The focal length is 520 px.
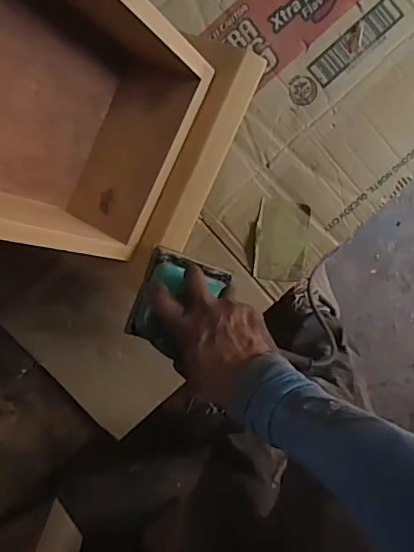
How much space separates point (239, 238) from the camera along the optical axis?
73.7cm

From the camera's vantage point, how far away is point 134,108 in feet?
2.05

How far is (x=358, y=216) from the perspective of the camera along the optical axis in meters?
0.74

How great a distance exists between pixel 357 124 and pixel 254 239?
21.9cm

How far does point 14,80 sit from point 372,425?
47.3 cm

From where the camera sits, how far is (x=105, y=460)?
4.204 ft

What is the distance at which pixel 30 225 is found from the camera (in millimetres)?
525

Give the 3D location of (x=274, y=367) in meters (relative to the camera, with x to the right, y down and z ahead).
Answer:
(0.059, 0.081, 0.457)

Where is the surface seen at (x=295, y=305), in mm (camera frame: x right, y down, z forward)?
(179, 60, 1049)

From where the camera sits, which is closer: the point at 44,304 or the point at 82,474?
the point at 44,304

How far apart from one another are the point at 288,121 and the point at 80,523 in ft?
3.44

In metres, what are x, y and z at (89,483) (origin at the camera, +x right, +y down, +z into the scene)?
(-0.282, 0.501, 1.265)

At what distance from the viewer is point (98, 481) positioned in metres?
1.27

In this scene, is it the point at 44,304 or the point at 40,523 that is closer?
the point at 44,304

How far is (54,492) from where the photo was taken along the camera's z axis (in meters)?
1.24

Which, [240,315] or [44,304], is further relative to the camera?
[44,304]

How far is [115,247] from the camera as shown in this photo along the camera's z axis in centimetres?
61.5

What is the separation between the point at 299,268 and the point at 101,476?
0.83 meters

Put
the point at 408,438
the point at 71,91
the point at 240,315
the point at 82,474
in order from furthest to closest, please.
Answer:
the point at 82,474
the point at 71,91
the point at 240,315
the point at 408,438

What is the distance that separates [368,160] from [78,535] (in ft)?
3.50

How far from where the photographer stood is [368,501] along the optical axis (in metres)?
0.37

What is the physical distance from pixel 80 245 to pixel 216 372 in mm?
214

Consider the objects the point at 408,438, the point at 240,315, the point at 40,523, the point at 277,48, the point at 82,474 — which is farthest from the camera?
the point at 82,474
